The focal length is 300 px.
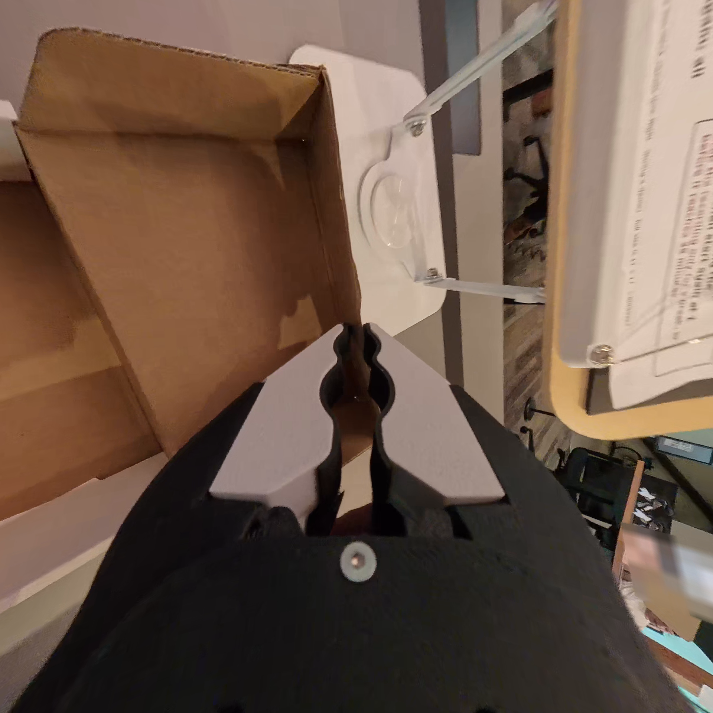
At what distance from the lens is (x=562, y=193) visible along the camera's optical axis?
15.3 cm

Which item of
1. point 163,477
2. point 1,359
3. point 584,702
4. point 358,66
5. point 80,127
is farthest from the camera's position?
point 358,66

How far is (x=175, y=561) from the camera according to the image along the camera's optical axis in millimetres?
53

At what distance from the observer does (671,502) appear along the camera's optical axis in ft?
6.400

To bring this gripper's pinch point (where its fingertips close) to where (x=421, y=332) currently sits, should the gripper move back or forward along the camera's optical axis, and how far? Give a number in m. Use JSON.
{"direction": "forward", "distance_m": 0.196}

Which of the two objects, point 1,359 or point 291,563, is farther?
point 1,359

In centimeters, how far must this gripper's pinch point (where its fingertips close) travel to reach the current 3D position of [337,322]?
1.9

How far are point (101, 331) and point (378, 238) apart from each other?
21.3cm

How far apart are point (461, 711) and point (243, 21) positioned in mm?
295

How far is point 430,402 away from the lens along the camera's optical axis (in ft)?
0.289

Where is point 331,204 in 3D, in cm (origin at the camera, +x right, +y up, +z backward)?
(-1.1, 6.8, -13.4)

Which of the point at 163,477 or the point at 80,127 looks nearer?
the point at 163,477

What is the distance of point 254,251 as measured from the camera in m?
0.138

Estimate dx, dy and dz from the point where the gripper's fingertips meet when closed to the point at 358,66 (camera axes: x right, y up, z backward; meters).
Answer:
(0.001, 0.214, -0.083)

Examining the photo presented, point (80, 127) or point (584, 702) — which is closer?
point (584, 702)

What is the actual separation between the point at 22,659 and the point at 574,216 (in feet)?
1.164

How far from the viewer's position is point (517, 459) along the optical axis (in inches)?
2.83

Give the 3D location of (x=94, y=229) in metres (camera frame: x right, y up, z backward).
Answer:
(-0.093, 0.045, -0.106)

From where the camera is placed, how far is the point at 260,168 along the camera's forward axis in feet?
0.439

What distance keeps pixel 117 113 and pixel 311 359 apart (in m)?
0.101

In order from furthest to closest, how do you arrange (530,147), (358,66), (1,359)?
(530,147) > (358,66) > (1,359)

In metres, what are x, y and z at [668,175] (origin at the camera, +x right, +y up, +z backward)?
(0.148, 0.086, -0.142)

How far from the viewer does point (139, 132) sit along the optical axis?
10.7 centimetres

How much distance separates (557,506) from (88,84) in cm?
16.1

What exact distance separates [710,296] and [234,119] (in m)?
0.252

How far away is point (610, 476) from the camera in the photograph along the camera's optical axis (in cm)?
221.1

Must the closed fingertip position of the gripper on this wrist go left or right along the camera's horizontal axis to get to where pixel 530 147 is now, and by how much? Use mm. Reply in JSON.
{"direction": "right", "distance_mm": 1211}
